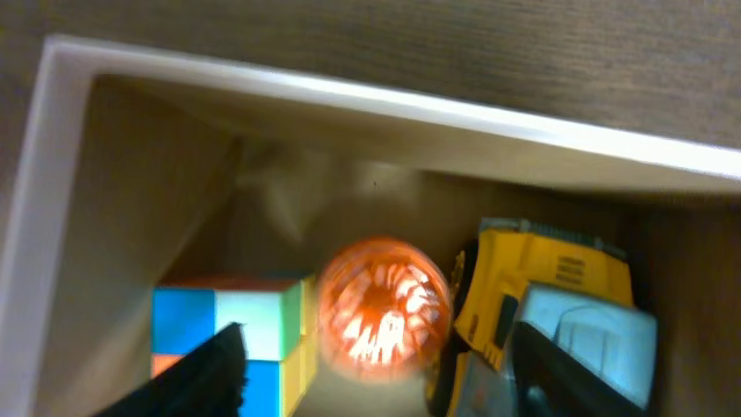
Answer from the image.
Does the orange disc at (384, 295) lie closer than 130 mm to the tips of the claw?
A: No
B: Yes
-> B: Yes
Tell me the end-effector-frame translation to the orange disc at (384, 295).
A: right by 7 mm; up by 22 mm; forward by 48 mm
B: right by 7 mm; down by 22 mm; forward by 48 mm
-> B: right by 7 mm; down by 22 mm; forward by 48 mm
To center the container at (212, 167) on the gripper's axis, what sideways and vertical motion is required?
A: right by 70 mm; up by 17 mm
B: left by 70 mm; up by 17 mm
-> B: left by 70 mm; up by 17 mm
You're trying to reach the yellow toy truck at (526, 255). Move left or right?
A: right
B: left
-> A: right
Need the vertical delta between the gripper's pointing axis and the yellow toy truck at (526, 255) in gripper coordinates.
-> Up by 2 mm.
